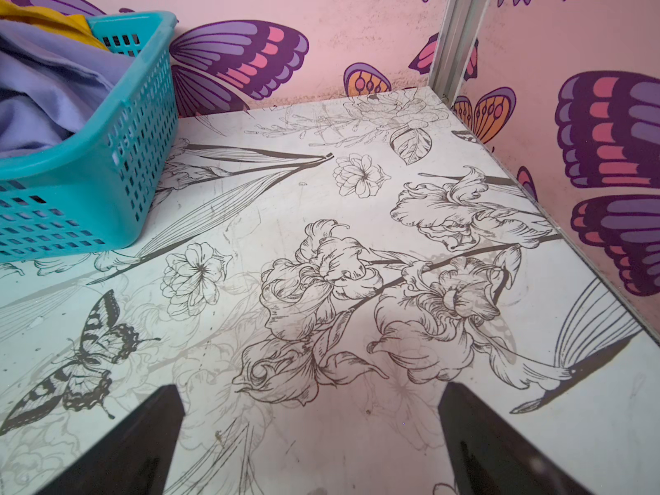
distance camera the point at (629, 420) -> 6.5in
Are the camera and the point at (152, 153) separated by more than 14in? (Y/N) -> N
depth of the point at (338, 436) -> 6.1in
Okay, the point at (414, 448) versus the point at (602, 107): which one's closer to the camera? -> the point at (414, 448)
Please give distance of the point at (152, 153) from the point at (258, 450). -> 9.7in
